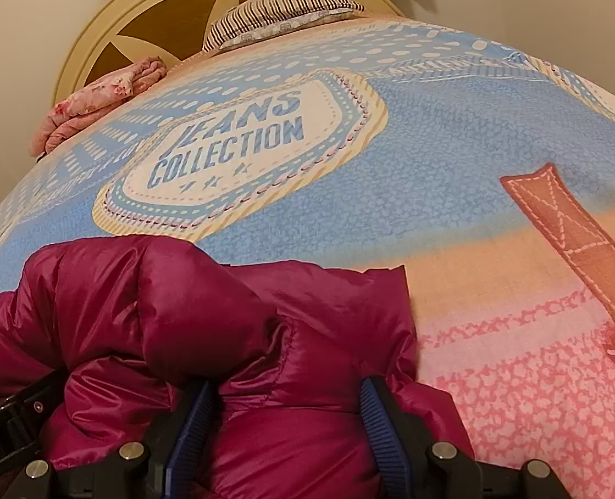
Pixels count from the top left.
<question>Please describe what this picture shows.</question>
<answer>The picture shows a gripper at a shiny, puffy quilted item in front of a bed with a patterned cover, a pillow, a folded floral textile and an arched headboard.</answer>
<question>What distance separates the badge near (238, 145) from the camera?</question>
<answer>31.3 cm</answer>
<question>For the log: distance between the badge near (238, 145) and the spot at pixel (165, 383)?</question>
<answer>25.3 cm</answer>
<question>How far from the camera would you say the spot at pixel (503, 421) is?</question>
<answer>10.1 cm</answer>
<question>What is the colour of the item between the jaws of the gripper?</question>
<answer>The item is dark magenta.</answer>
